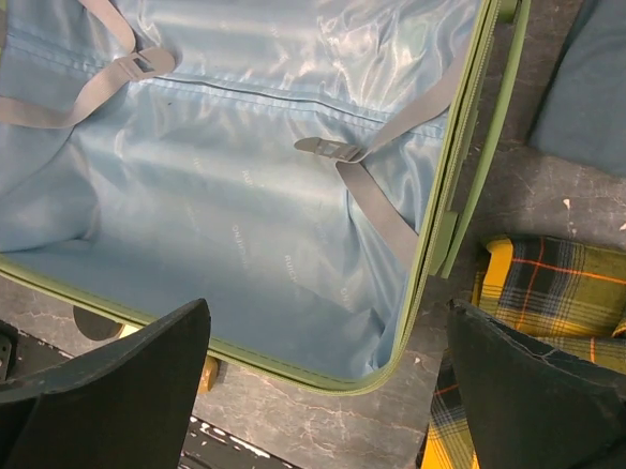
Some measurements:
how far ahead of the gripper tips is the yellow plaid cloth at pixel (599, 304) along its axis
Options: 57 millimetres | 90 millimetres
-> 90 millimetres
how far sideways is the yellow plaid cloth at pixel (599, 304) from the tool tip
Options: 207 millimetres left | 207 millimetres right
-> 207 millimetres right
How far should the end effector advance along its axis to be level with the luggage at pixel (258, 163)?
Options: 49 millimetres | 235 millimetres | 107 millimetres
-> 235 millimetres
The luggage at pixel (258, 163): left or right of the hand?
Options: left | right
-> left
